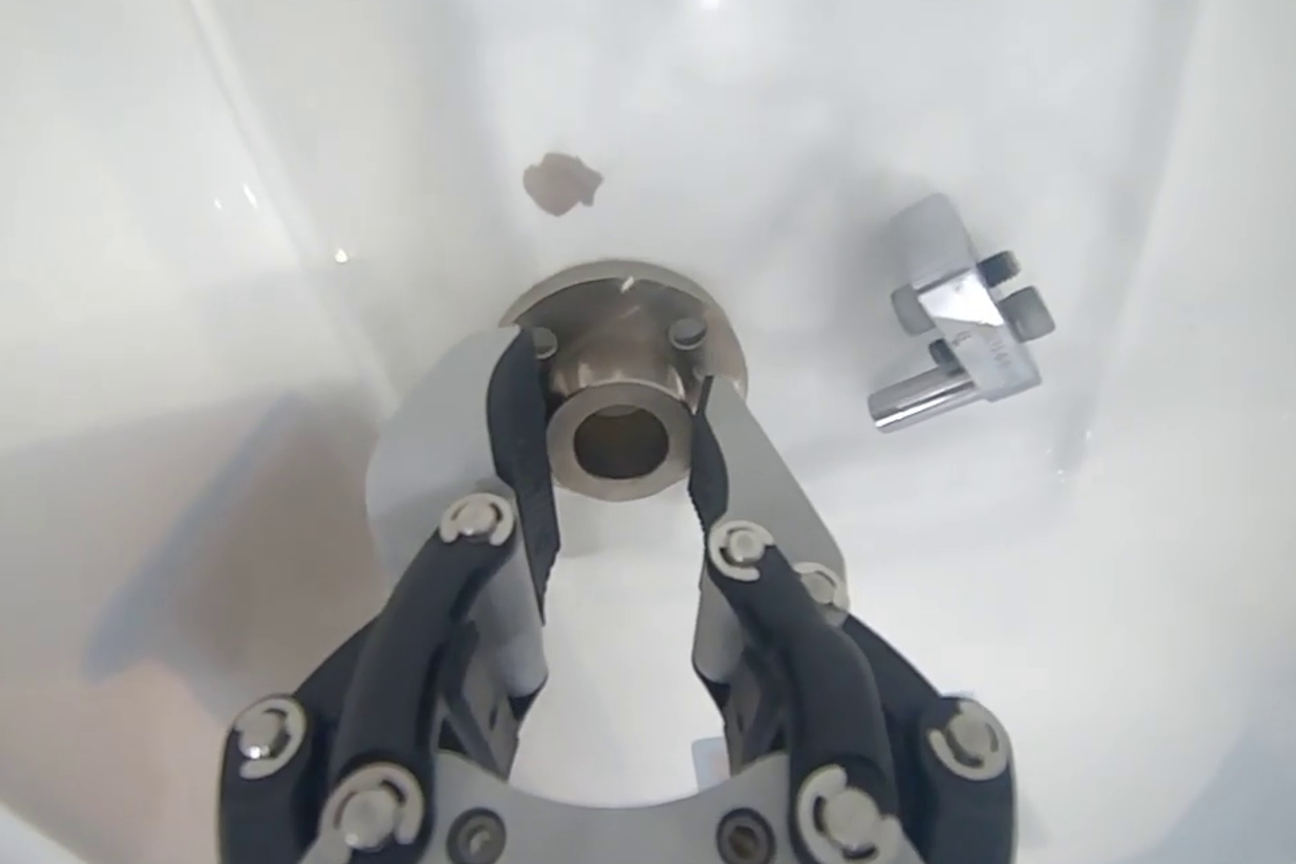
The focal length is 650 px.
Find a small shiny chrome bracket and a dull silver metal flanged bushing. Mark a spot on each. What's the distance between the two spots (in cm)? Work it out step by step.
Small shiny chrome bracket: at (976, 336), depth ≈ 12.2 cm
Dull silver metal flanged bushing: at (629, 341), depth ≈ 12.5 cm
Difference in the image plane ≈ 6.7 cm
Depth difference = 12.5 − 12.2 = 0.3 cm
Total distance = √(difference in the image plane² + depth difference²) = √(6.7² + 0.3²) = 6.7 cm
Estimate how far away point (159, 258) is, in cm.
12.0
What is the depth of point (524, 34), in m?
0.104
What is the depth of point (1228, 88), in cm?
11.2
